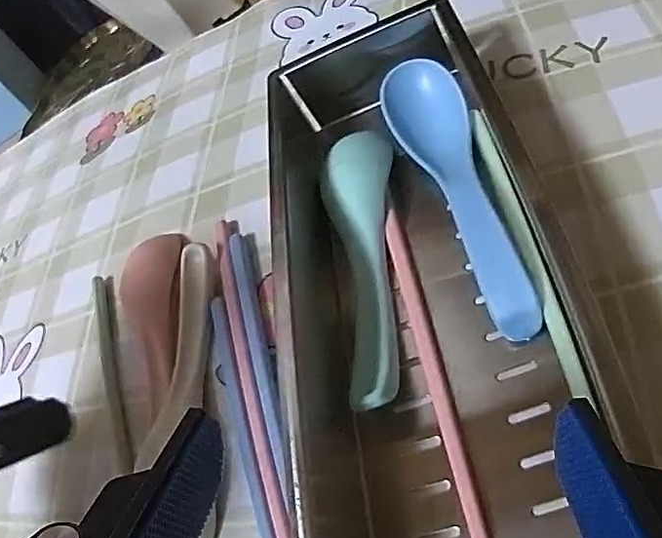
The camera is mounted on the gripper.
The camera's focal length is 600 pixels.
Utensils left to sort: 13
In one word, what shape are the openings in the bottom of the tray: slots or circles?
Slots
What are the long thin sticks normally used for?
Picking up food
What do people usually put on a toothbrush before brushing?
Toothpaste
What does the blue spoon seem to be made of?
It seems to be made of plastic.
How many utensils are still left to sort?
13 utensils
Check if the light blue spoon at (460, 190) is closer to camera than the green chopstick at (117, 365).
Yes.
